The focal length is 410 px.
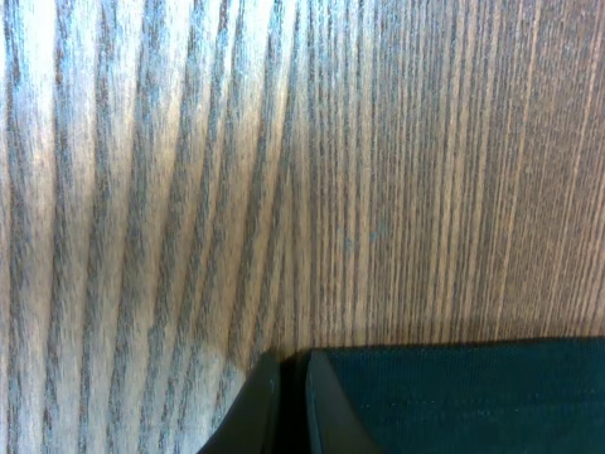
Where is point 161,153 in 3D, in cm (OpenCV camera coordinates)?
(-2.8, -1.5, 8.2)

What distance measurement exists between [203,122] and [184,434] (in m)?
0.073

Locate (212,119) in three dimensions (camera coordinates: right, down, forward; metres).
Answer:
(-0.018, -0.022, 0.082)

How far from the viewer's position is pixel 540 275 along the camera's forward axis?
0.348 feet

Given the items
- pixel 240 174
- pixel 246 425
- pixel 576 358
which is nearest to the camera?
pixel 246 425

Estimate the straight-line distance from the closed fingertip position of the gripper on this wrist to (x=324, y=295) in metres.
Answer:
0.019

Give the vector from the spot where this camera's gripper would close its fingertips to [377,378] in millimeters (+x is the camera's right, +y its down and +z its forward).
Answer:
(21, 4, 7)

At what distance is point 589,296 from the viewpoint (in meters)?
0.111

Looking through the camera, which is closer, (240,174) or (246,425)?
(246,425)

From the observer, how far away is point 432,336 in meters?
0.104

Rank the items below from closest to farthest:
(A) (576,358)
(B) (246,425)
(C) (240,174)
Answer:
(B) (246,425) < (C) (240,174) < (A) (576,358)

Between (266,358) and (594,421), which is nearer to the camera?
(266,358)

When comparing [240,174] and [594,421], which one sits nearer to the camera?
[240,174]

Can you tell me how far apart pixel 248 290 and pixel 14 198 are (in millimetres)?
50

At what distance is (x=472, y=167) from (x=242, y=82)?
5.5 centimetres

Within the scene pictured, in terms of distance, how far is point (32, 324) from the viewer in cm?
8.5

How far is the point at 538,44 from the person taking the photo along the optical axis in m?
0.092

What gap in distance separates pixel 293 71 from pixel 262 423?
0.065 metres

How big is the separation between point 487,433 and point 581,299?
0.146 ft

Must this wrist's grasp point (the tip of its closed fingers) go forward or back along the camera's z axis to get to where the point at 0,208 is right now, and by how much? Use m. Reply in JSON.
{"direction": "back", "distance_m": 0.017}

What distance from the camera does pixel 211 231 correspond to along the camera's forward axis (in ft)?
0.286

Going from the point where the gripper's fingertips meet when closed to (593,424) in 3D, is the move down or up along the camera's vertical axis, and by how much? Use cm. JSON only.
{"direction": "down", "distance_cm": 2.3}

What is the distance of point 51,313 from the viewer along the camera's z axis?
0.085 m

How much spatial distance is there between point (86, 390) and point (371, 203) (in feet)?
0.251

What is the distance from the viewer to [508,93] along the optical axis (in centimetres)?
9.3

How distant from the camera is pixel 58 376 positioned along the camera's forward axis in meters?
0.088

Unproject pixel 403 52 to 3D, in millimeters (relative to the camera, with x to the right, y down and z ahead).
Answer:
(21, -37, 86)
